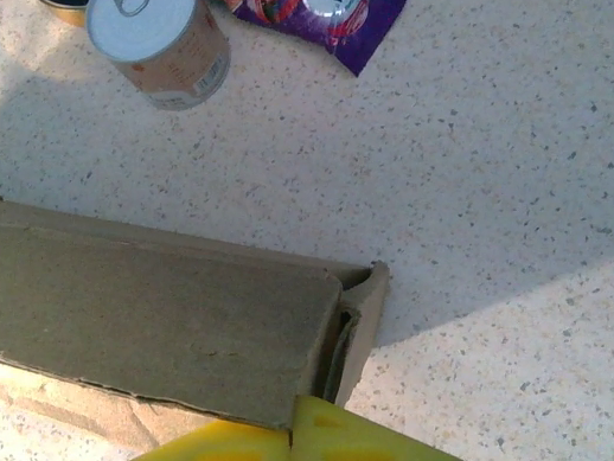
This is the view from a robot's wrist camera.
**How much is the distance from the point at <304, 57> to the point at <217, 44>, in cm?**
Around 5.9 centimeters.

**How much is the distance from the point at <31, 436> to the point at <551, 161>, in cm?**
Around 36.9 centimeters.

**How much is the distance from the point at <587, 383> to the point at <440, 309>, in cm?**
Around 8.1 centimeters.

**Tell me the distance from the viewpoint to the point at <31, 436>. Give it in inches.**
I'd estimate 11.4 inches.

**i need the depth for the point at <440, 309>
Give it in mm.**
It's roughly 266 millimeters from the lens.

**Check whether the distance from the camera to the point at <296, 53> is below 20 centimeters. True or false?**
False.

